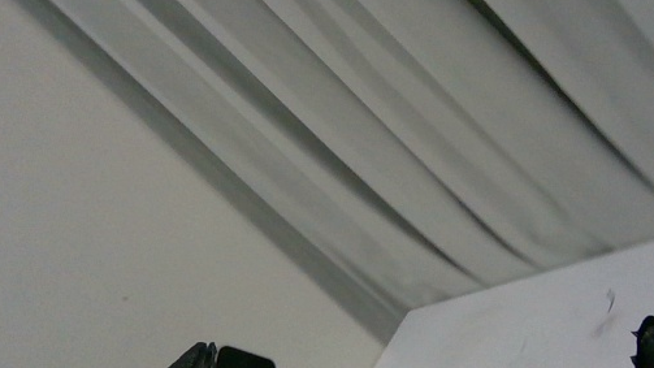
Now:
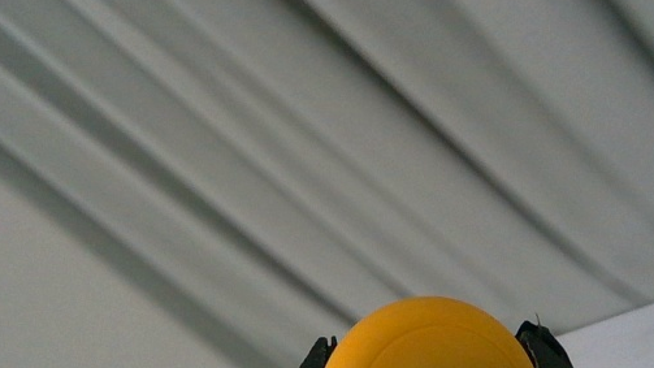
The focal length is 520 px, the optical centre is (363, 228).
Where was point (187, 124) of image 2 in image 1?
[263, 22]
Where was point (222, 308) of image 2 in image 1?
[281, 209]
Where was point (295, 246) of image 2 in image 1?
[355, 151]
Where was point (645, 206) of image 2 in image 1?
out of view
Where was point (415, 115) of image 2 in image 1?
[484, 21]
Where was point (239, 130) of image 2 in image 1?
[312, 31]
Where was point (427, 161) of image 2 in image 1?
[491, 71]
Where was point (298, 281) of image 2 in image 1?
[355, 186]
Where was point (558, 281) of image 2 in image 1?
[607, 201]
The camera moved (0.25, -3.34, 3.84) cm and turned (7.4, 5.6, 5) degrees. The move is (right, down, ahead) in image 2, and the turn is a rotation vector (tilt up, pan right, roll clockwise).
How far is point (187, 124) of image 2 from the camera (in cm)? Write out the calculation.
Match in image 1: (263, 22)
Lens distortion: small
Corrected for the turn = (263, 22) rotated by (-7.4, -5.6, -5) degrees = (200, 104)
Shift in y = 104 - 124 = -20 px
Pixels from centre = 104 - 228 = -124 px
Depth = (focal length * move down - pixels from centre * move ahead) / shift = (520 * (-3.34) - (-124) * 3.84) / (-20) = (-1736.8 - (-476.16)) / (-20) = -1260.64 / (-20) = 63.0 cm
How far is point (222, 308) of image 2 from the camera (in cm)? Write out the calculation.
Match in image 1: (281, 209)
Lens distortion: small
Corrected for the turn = (281, 209) rotated by (-7.4, -5.6, -5) degrees = (229, 286)
Shift in y = 286 - 308 = -22 px
Pixels from centre = 286 - 228 = 58 px
Depth = (focal length * move down - pixels from centre * move ahead) / shift = (520 * (-3.34) - 58 * 3.84) / (-22) = (-1736.8 - 222.72) / (-22) = -1959.52 / (-22) = 89.1 cm
